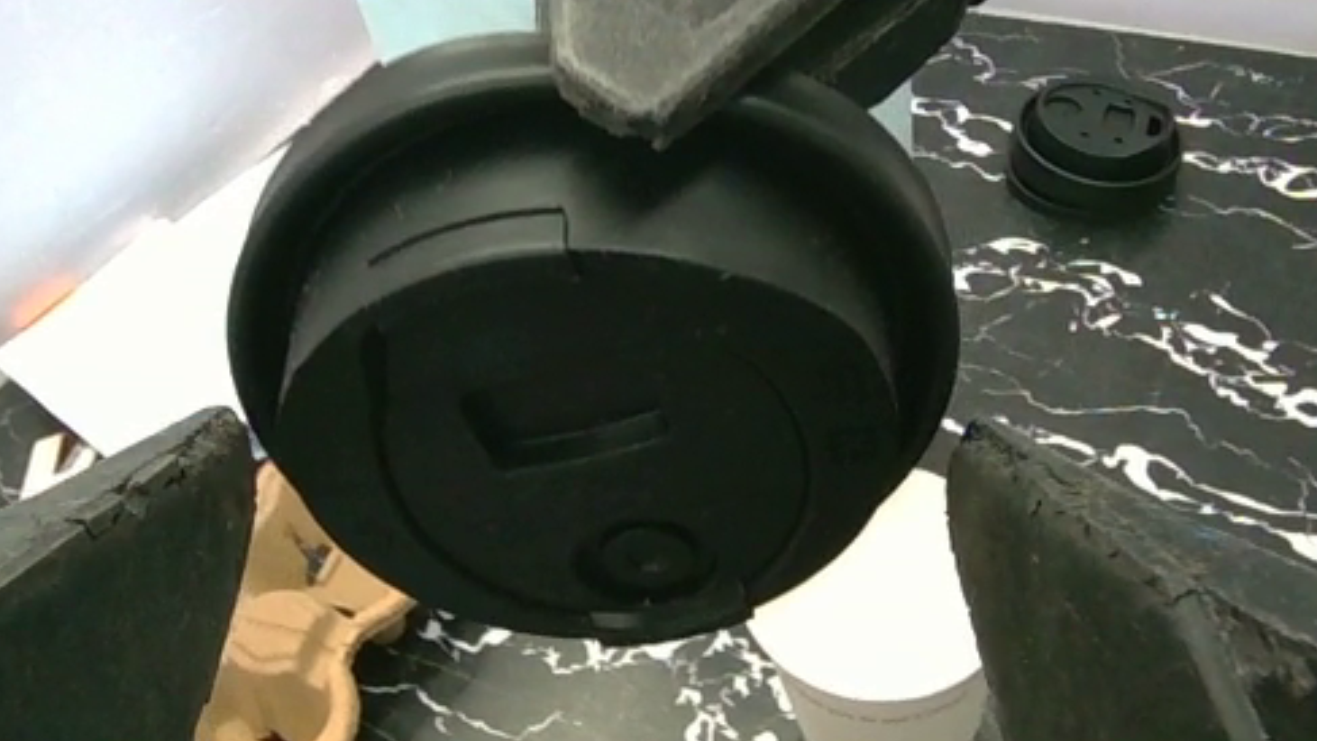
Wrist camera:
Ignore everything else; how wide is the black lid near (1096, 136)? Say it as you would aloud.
eight centimetres

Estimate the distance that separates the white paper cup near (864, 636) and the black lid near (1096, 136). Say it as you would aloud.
thirty-six centimetres

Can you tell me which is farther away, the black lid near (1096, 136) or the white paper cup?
the black lid

